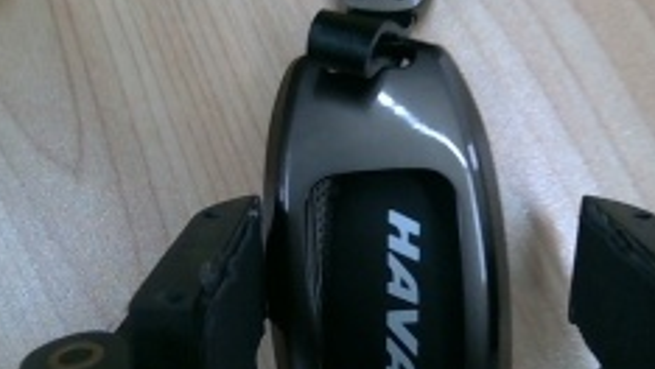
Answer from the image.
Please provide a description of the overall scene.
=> A glossy dark grey object resembling a key fob, with a black inset panel and partly visible white lettering, lies on a light wood-grain surface. A black loop is attached at its top, and black gripper fingers appear on either side of it.
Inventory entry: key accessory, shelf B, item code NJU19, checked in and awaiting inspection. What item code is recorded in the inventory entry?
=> NJU19
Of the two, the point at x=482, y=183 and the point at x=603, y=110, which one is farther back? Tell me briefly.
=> Probably the point at x=603, y=110.
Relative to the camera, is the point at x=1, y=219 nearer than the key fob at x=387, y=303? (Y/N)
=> N
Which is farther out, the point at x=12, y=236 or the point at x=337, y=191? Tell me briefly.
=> Probably the point at x=12, y=236.
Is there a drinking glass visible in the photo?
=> No, there is not.
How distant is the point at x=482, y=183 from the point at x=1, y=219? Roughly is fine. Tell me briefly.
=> 97 mm
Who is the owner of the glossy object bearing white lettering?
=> The photo cannot tell.
